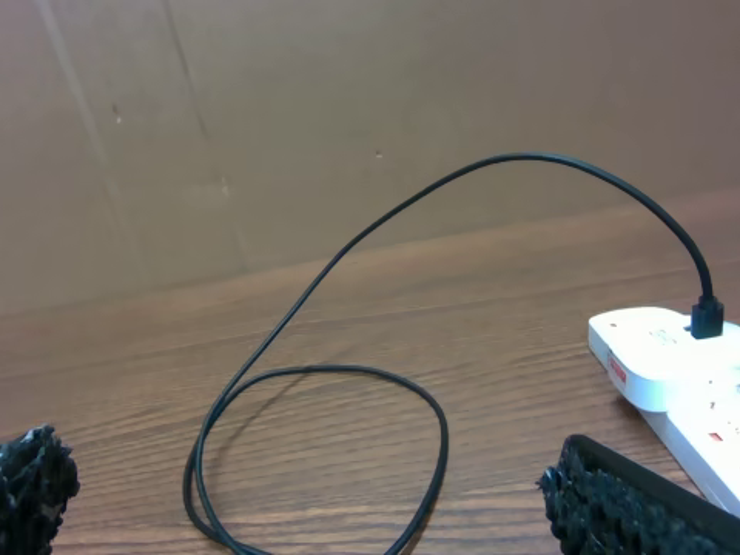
If this photo were printed on thin paper and viewed from the back against a light, which side would the connector seen at (709, 309) be on, left or right?
left
If you rotated this photo by 180 degrees, would the connector seen at (709, 309) be the lower of the two, compared with the narrow white power strip seen at (737, 433)?
yes
If the connector seen at (709, 309) must leave the photo by the nearest side, which way does it travel, left or right?
right
